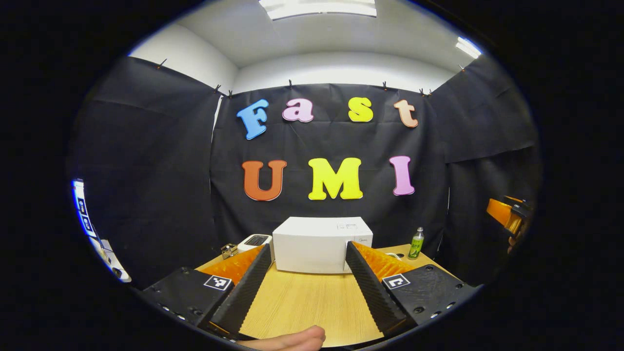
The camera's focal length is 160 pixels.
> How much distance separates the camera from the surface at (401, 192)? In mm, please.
Its depth is about 865 mm.
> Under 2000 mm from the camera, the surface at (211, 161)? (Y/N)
Y
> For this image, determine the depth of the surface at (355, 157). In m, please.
The camera is 0.961 m from the surface at (355, 157).
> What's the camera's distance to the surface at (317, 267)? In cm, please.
53.9 cm.
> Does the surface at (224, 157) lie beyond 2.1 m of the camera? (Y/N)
N
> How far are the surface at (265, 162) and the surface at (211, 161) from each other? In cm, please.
Around 42.5 cm, point to point.
